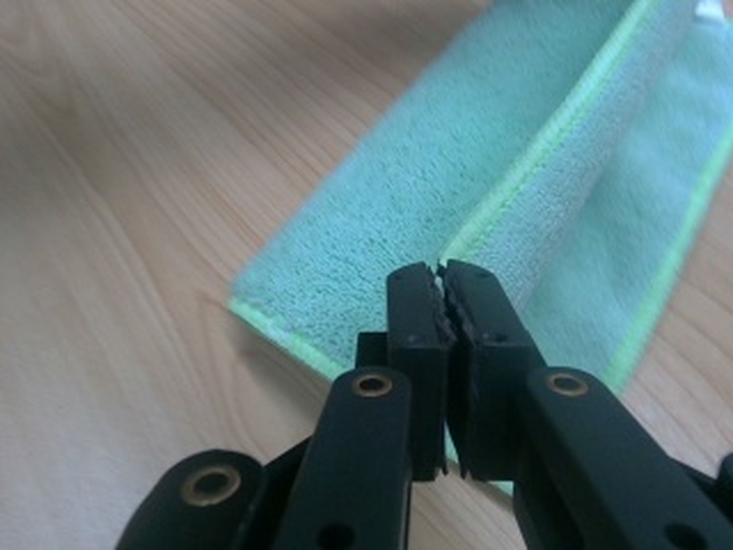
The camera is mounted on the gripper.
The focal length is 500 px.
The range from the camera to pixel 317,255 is 19.3 cm.
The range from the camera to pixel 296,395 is 16.9 cm.
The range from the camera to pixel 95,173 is 23.3 cm.
